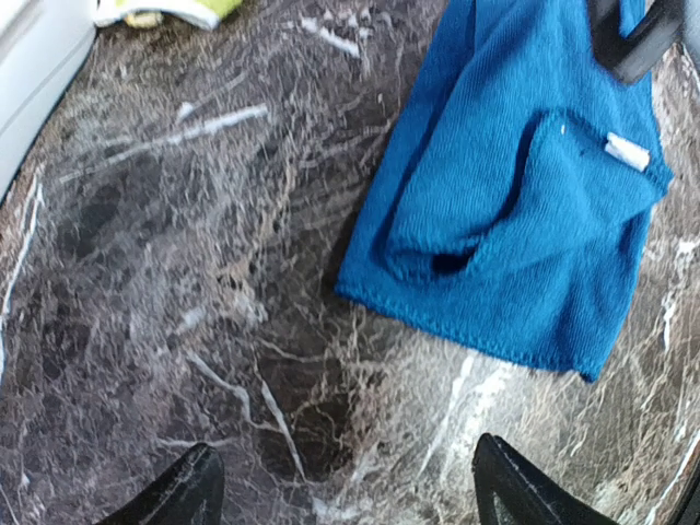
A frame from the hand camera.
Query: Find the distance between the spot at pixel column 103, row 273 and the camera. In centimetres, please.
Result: Looks like 15.0 centimetres.
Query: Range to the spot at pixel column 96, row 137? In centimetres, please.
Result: I'd say 16.0 centimetres.
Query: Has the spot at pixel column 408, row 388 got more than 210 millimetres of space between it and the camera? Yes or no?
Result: No.
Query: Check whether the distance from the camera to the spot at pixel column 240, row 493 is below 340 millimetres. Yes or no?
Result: Yes.
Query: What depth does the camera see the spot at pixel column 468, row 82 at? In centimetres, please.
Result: Depth: 14.6 centimetres.
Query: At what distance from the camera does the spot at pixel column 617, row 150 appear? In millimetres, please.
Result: Its depth is about 133 millimetres.
